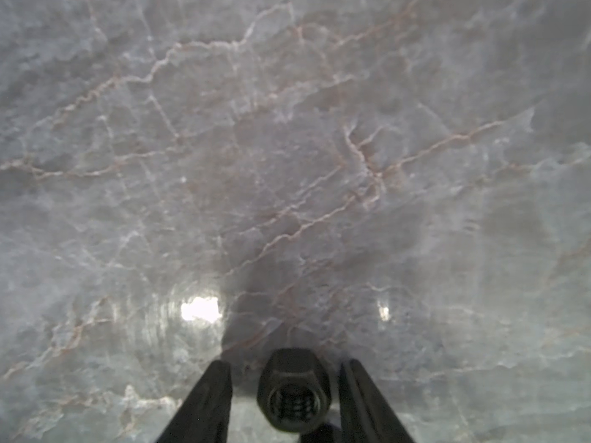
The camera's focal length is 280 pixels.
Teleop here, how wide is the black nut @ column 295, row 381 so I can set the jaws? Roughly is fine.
2 cm
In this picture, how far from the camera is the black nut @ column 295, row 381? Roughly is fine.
8 cm
